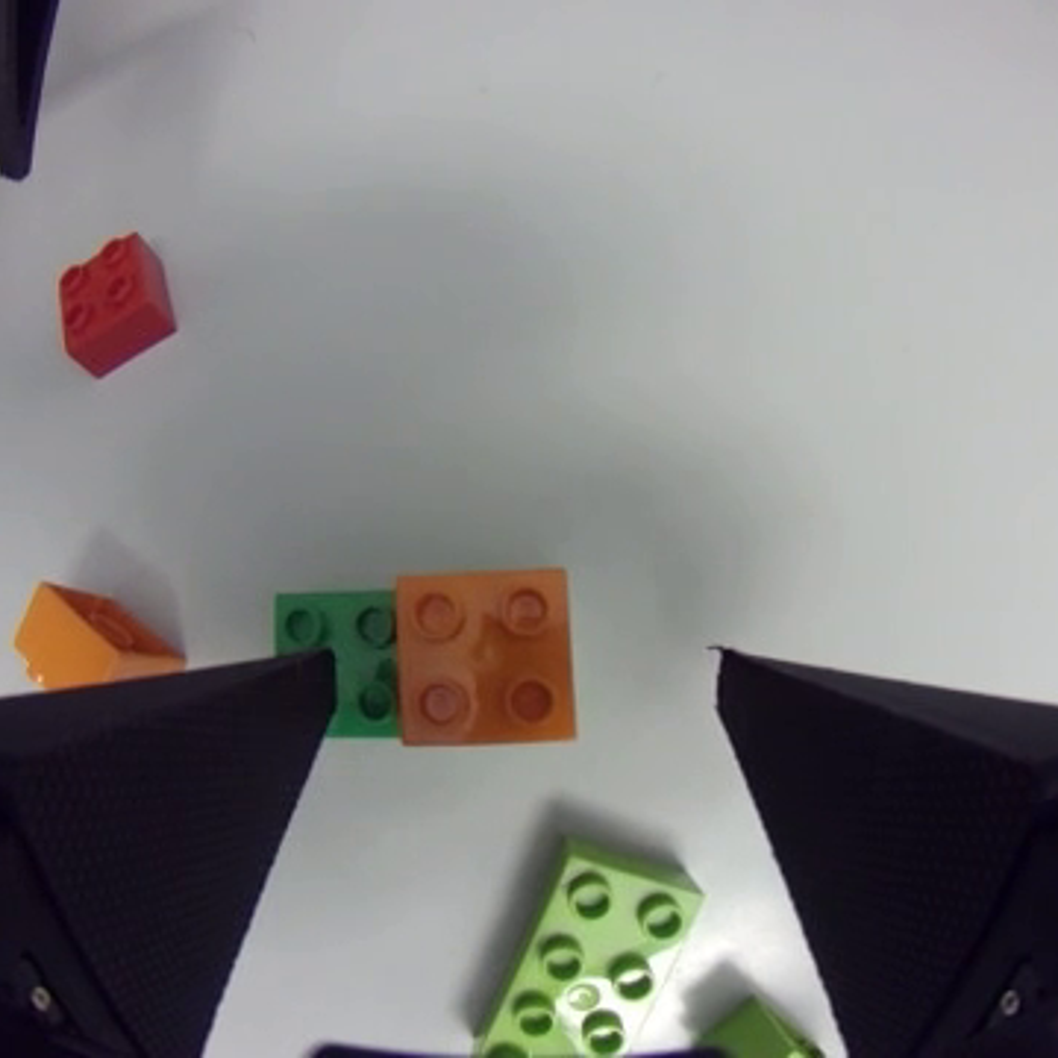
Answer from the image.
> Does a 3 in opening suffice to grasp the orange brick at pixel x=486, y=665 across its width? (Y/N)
Y
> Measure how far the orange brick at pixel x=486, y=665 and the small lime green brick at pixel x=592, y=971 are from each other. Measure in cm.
7 cm
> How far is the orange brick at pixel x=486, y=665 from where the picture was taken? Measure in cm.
11 cm
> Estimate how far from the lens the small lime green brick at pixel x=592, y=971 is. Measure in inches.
5 in
